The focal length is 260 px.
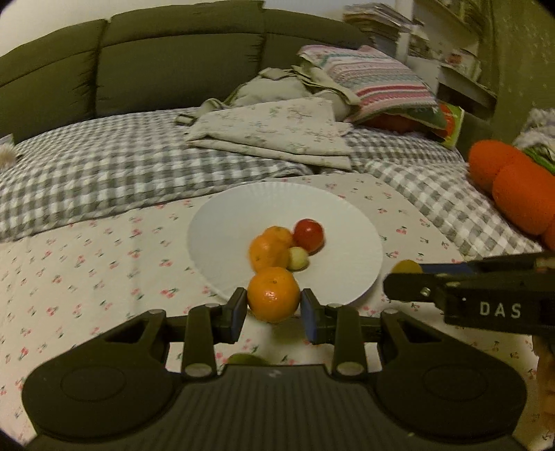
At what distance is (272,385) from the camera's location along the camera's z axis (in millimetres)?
55

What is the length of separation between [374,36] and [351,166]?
934 mm

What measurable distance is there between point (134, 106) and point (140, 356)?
2.820ft

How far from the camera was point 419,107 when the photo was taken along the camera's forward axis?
0.549m

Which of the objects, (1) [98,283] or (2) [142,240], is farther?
(2) [142,240]

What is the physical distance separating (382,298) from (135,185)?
36.6 cm

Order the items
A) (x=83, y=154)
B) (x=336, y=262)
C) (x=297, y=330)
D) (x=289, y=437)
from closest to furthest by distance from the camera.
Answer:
1. (x=289, y=437)
2. (x=297, y=330)
3. (x=336, y=262)
4. (x=83, y=154)

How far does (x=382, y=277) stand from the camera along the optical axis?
0.280m

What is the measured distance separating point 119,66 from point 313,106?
2.186ft

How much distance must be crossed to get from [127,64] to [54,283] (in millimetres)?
762

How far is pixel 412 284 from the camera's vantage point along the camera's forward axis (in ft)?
0.477

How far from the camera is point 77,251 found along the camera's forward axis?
27.1 cm

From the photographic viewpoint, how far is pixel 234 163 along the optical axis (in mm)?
408

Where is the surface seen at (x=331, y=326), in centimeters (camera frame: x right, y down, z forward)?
(2.4, 4.0, 10.3)

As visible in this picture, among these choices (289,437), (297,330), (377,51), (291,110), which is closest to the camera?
(289,437)

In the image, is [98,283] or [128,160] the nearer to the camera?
[98,283]

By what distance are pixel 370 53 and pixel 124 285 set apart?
882mm

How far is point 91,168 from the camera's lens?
1.092ft

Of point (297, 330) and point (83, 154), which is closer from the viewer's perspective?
point (297, 330)

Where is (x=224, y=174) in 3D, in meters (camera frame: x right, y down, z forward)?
(-0.077, -0.091, 0.391)

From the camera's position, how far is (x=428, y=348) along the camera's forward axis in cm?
6.1

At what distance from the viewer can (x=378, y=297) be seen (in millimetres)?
259

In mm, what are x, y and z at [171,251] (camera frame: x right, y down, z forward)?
(-123, 22, 294)
